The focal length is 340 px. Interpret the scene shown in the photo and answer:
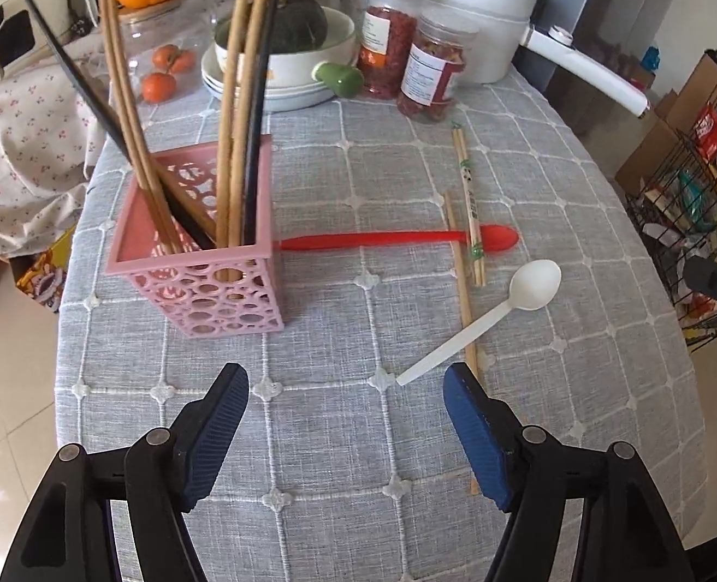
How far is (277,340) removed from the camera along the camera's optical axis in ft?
0.70

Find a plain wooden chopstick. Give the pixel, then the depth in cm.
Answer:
(462, 290), 23.9 cm

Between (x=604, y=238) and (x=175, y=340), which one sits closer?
(x=175, y=340)

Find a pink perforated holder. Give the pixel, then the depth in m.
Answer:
[205,263], 0.128 m

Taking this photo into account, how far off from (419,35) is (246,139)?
219 millimetres

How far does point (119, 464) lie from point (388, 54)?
0.38 m

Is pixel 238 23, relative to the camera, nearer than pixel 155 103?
Yes

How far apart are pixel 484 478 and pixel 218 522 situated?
17.1 cm

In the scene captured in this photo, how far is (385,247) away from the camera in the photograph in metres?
0.25

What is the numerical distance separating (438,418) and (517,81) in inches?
19.68

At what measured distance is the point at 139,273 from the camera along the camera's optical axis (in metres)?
0.13

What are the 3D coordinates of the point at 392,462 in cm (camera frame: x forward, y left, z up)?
(18.6, -2.1, -10.5)

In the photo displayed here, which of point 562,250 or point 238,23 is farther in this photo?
point 562,250

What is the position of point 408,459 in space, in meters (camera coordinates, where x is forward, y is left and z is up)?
(0.188, -0.032, -0.104)

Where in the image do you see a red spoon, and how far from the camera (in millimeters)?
(396, 239), 253 millimeters

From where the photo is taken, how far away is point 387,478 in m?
0.18

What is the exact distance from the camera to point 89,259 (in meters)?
0.21

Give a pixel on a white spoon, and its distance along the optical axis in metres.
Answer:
(489, 320), 0.223 metres

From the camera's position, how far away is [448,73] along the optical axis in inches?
10.44

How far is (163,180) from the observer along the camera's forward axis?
0.15 metres

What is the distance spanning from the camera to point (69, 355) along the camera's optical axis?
0.600ft
